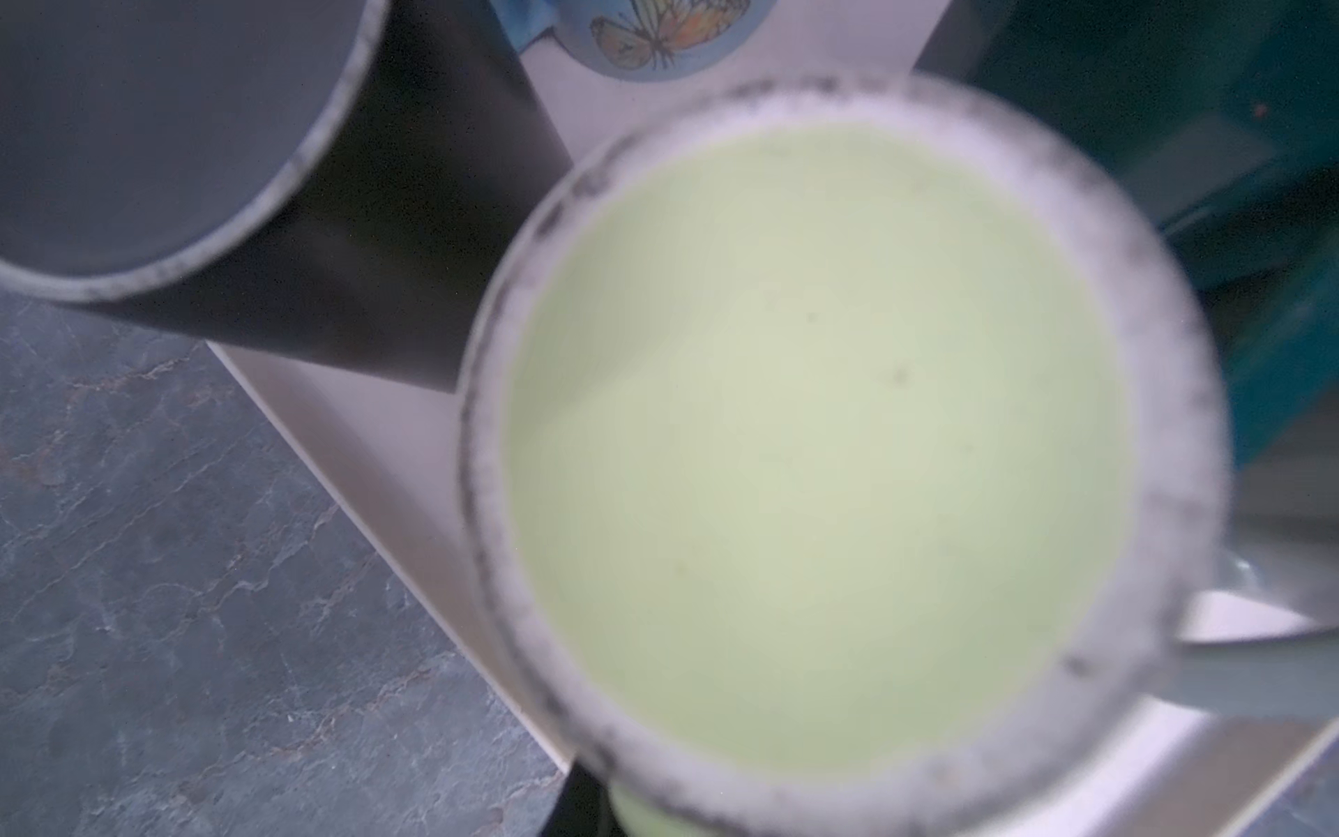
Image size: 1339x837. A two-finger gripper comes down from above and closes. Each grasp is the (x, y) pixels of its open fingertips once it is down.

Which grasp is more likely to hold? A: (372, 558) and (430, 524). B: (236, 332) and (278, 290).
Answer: A

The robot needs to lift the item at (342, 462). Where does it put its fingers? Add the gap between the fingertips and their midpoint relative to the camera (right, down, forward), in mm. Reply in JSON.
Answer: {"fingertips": [[347, 531], [401, 466]], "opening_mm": 28, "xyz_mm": [-96, 22, 153]}

